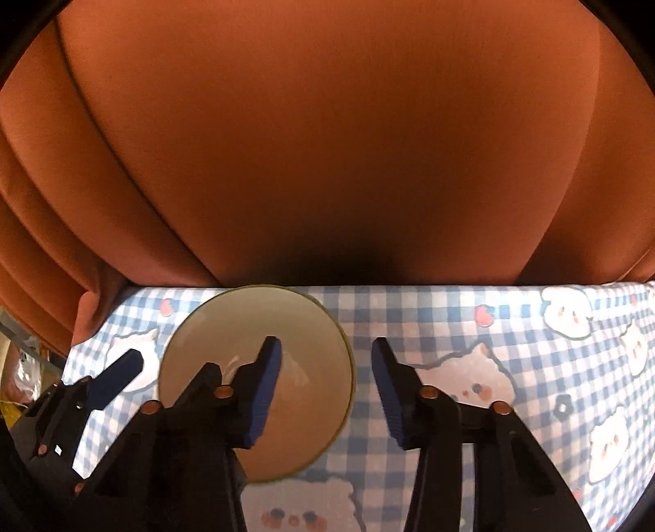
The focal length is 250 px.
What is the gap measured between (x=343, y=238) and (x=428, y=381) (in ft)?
0.444

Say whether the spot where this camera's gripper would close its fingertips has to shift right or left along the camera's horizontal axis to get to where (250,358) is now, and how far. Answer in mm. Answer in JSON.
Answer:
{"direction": "left", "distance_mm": 56}

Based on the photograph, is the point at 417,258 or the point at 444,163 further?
the point at 417,258

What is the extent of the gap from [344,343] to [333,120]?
0.407 ft

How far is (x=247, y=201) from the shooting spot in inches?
6.62

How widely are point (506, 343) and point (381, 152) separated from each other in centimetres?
20.1

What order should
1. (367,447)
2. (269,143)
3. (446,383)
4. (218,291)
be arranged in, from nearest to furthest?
(269,143), (367,447), (446,383), (218,291)

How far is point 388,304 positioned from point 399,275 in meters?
0.030

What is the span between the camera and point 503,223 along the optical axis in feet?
0.544

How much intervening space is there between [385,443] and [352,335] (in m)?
0.097

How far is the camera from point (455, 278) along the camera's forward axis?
23.0cm

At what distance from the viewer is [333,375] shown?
138 millimetres

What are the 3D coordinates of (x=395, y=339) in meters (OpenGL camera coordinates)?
(0.061, -0.051, -0.208)

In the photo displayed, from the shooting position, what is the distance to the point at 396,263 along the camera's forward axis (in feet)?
0.715

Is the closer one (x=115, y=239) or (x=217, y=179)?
(x=217, y=179)

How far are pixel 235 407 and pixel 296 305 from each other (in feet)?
0.300

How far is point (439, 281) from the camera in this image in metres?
0.235

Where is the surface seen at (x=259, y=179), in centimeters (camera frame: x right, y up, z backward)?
(-4.3, 6.6, -15.3)

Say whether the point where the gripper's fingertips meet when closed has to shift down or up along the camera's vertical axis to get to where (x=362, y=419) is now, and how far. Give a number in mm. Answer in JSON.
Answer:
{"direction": "down", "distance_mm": 69}

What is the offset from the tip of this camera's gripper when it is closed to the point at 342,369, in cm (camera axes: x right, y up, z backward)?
(0.8, -1.2, -0.4)

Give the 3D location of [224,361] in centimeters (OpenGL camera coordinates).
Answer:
(-7.4, -6.0, -16.8)

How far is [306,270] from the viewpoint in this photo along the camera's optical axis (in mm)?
234

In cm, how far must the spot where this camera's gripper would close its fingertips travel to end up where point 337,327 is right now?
1.8

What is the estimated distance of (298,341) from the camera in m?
0.161

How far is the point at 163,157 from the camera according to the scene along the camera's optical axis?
130 millimetres

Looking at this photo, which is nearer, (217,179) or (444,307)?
(217,179)

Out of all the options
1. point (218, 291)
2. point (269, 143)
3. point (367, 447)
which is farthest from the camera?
point (218, 291)
